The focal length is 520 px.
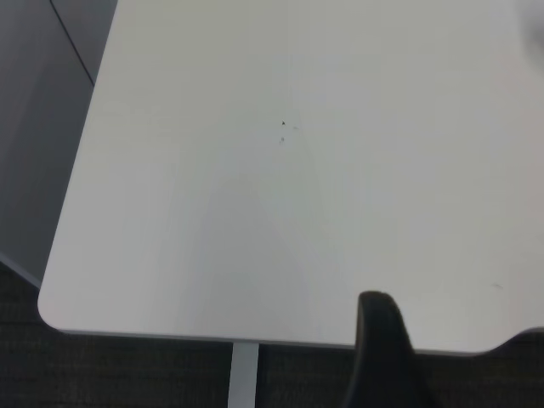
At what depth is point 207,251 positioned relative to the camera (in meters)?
0.506

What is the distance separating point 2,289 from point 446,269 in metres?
1.361

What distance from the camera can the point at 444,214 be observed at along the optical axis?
1.684 ft

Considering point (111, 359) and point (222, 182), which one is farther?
point (111, 359)

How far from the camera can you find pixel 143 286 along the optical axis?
492 millimetres

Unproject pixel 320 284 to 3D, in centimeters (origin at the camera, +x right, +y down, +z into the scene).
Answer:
(4.0, 7.0, 48.7)

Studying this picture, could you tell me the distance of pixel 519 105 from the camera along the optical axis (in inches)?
22.30

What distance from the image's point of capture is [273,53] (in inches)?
24.20

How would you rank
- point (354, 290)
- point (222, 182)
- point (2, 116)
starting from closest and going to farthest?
point (354, 290) → point (222, 182) → point (2, 116)

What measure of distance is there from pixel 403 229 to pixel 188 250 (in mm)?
210

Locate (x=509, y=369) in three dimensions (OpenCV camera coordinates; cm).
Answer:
(58.0, 39.9, 131.8)

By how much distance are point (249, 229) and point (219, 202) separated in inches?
1.73

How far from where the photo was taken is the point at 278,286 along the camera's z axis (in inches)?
19.18

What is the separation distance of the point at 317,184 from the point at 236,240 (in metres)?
0.102

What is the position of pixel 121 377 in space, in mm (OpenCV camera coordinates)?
(-401, 431, 1346)

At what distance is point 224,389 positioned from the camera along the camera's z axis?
4.326 feet

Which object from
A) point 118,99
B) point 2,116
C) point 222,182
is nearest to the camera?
point 222,182

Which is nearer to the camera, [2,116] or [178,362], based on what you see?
[2,116]

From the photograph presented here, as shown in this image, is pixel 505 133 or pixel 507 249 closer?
pixel 507 249

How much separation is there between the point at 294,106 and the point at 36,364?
1148 millimetres

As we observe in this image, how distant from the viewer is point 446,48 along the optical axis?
0.607m

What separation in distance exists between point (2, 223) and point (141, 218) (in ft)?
1.652

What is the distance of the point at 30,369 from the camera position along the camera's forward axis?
1.366 metres
